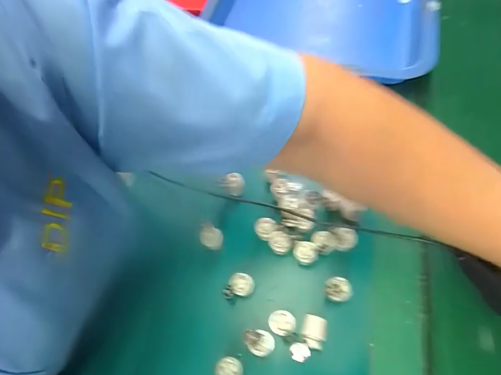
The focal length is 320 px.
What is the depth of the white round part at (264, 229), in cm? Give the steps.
Edge pixels: (272, 218), (258, 236)
True size ≈ 2.5 cm
Size in the image = √((272 − 258)² + (236 − 218)²) = 23 px
Depth = focal length × true size / size in the image = 320 × 2.5 / 23 = 34.8 cm
